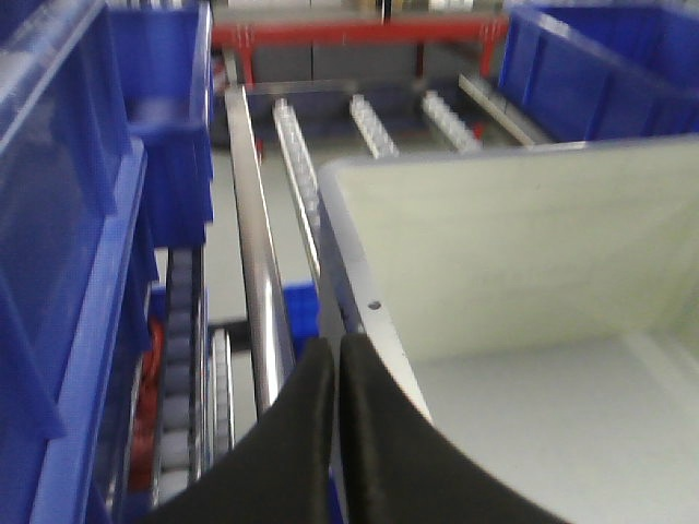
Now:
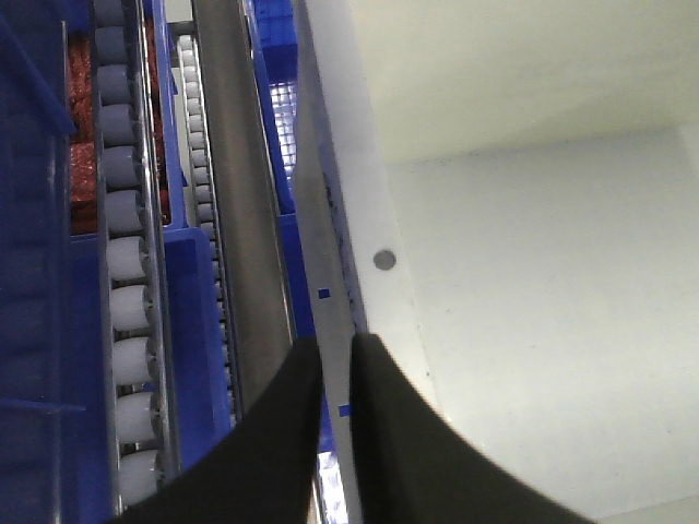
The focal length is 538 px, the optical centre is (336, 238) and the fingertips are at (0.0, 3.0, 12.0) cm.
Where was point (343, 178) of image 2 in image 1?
[350, 274]
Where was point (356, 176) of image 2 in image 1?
[357, 271]
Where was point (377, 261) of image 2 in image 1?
[370, 306]
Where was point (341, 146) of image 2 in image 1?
[348, 259]
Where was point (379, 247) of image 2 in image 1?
[371, 300]
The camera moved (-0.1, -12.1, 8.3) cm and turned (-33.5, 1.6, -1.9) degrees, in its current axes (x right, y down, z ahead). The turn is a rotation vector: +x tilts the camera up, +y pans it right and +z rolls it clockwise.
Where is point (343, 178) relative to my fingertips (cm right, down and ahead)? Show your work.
Match in image 1: (350, 274)
Lens distortion: small
Without the rotation = (350, 274) rotated by (33.5, -1.6, 1.9) degrees = (340, -68)
Parallax in y = -68 - 178 = -246 px
Pixels from centre = -68 - 238 = -306 px
Depth = (focal length × move down - pixels from centre × move ahead) / parallax = (538 × (-12.1) - (-306) × 8.3) / (-246) = (-6509.8 - (-2539.8)) / (-246) = -3970 / (-246) = 16.1 cm
Right of the camera = (x - centre x) × depth / focal length = (343 - 336) × 16.1 / 538 = 0.2 cm
Down from the camera = (y - centre y) × depth / focal length = (178 - 238) × 16.1 / 538 = -1.8 cm
Offset = (right, down, depth) - fingertips = (0.2, -1.8, 16.1) - (0.0, 3.0, 12.0) = (0.2, -4.8, 4.1) cm
Between the fingers? no
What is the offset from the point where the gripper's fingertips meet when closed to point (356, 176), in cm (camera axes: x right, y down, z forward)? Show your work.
Match in image 1: (357, 271)
Lens distortion: small
Without the rotation = (357, 271) rotated by (33.5, -1.6, 1.9) degrees = (348, -72)
Parallax in y = -72 - 176 = -248 px
Pixels from centre = -72 - 238 = -310 px
Depth = (focal length × move down - pixels from centre × move ahead) / parallax = (538 × (-12.1) - (-310) × 8.3) / (-248) = (-6509.8 - (-2573)) / (-248) = -3936.8 / (-248) = 15.9 cm
Right of the camera = (x - centre x) × depth / focal length = (356 - 336) × 15.9 / 538 = 0.6 cm
Down from the camera = (y - centre y) × depth / focal length = (176 - 238) × 15.9 / 538 = -1.8 cm
Offset = (right, down, depth) - fingertips = (0.6, -1.8, 15.9) - (0.0, 3.0, 12.0) = (0.6, -4.8, 3.9) cm
Between the fingers? no
